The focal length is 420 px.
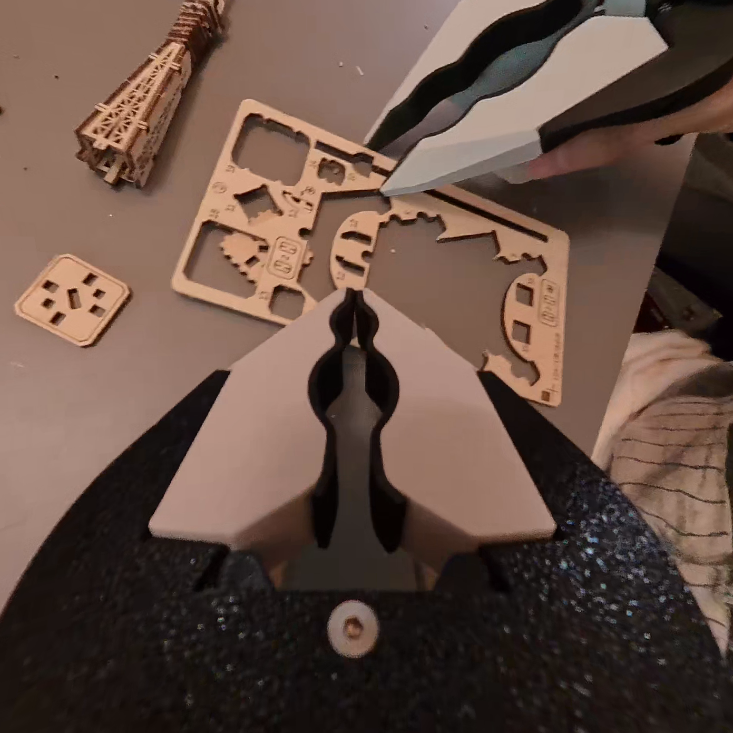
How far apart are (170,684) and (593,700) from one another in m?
0.045

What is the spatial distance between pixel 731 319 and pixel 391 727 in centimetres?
37.8

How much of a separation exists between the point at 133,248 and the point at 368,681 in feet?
0.502

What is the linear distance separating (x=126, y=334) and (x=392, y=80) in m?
0.173

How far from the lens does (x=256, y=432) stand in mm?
82

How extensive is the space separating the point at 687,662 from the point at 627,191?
25.3 cm

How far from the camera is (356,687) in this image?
0.158 ft

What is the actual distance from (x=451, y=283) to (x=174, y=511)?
0.151m

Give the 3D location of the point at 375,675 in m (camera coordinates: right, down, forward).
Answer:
(0.001, 0.033, 0.049)

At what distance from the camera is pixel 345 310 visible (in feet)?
0.399

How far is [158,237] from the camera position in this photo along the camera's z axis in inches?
6.00

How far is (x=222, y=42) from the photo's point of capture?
177mm

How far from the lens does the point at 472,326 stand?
0.187m

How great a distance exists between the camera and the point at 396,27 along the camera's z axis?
0.210m

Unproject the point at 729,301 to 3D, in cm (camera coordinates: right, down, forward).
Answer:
(25.4, -4.8, 30.4)

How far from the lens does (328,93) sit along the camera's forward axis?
0.189 m

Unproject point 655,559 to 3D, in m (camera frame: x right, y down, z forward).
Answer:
(0.041, 0.027, 0.065)

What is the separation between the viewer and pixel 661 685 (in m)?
0.052
